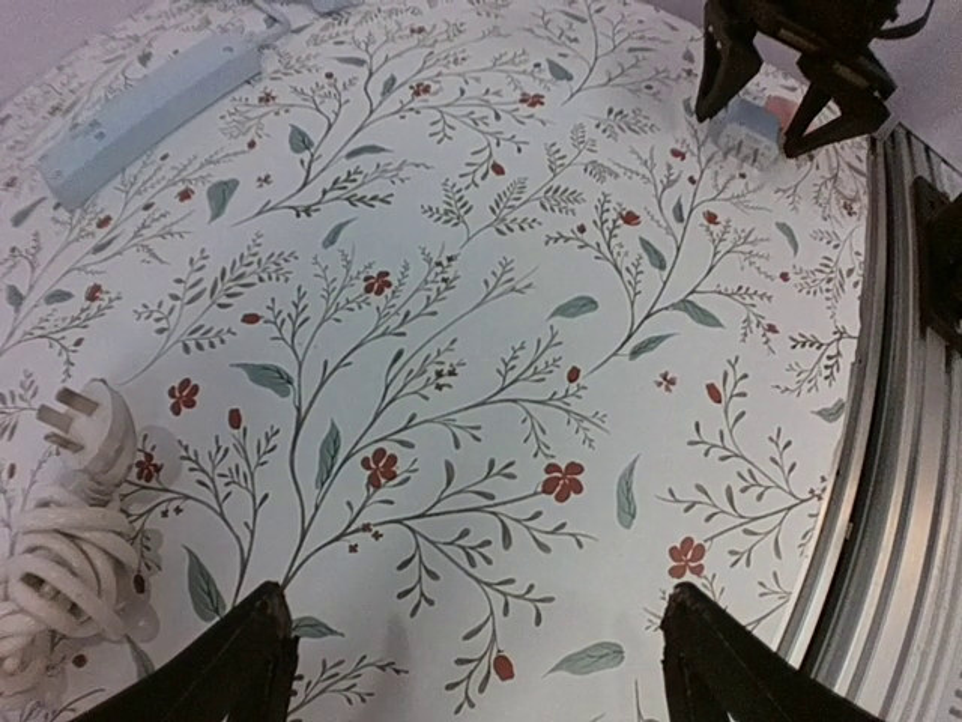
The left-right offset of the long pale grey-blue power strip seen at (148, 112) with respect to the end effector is 8.3 inches left.
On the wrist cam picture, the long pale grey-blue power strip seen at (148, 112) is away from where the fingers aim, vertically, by 4.7 inches up.
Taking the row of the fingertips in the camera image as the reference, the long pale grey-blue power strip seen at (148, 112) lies above it.
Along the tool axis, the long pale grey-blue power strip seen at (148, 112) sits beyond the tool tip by 9.2 inches.
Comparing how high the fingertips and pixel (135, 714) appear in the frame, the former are higher.
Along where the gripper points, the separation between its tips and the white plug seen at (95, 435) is 2.3 inches.
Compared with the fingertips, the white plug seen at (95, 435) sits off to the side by 5.4 inches left.
